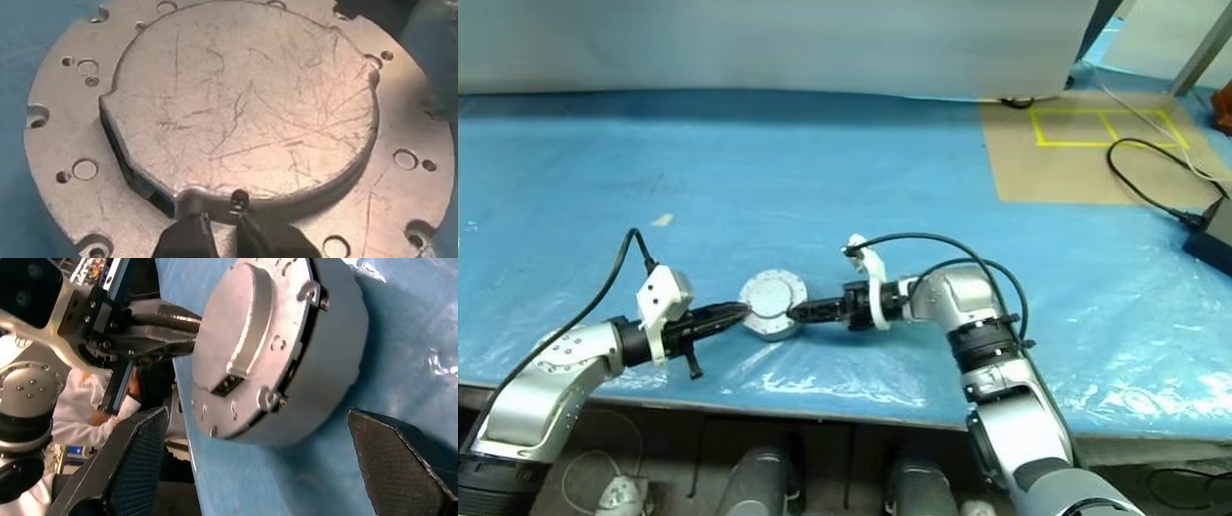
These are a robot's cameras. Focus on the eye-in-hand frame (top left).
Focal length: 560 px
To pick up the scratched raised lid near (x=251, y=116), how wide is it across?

Around 6 centimeters.

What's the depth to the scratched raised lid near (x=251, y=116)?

Around 12 centimeters.

